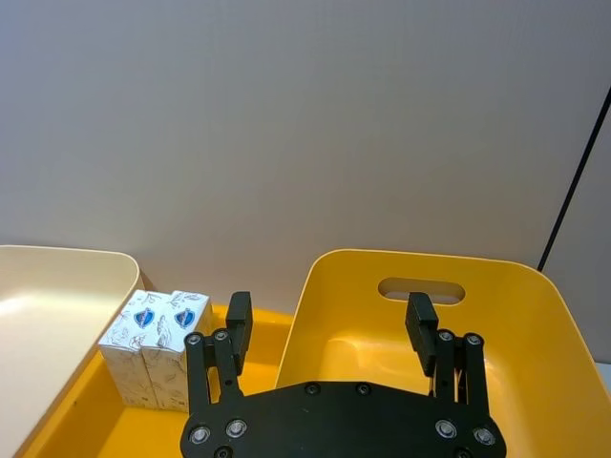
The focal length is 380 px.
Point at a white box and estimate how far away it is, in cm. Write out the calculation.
Position in the image: (187, 312)
Edges: (157, 401), (190, 293)
Apparent span = √((190 - 157)² + (401 - 293)²) = 113 px
Real span ≈ 10.3 cm
Depth = focal length × real span / apparent span = 380 × 10.3 / 113 = 34.6 cm
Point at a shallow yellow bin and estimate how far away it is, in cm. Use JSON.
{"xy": [550, 405], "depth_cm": 28.3}
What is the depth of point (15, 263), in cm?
45.8
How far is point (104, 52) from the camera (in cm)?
28.6
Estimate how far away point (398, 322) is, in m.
0.385
